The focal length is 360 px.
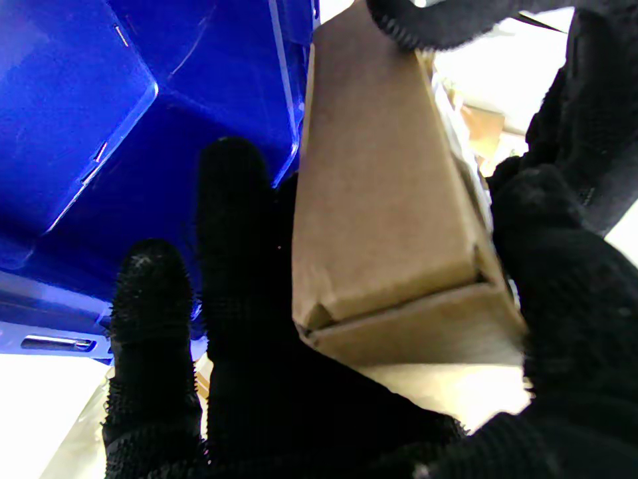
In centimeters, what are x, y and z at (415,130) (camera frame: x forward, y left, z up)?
(7.3, -2.0, 2.2)

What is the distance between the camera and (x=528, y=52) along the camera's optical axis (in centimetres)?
96.2

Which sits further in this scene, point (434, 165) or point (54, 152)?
point (54, 152)

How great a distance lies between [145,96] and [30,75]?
0.090 m

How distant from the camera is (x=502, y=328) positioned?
0.062m

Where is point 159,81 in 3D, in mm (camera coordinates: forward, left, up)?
(307, 128, 128)

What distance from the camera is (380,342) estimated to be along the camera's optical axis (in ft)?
0.218

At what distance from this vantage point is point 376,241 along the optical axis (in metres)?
0.064

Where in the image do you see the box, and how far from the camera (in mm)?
[64,100], 251 mm

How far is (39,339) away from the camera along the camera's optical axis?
0.127 m

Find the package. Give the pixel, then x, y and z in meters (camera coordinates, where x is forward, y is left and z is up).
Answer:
(383, 199), at (0.068, -0.012, 0.008)

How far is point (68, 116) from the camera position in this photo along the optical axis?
258mm

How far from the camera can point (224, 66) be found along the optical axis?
25.1 centimetres

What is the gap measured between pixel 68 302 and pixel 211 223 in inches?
3.70

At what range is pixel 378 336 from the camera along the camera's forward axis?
65mm

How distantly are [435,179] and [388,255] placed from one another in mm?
17

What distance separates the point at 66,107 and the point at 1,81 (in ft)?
0.134

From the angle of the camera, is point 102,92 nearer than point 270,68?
No

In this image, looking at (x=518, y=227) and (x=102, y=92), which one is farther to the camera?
(x=102, y=92)
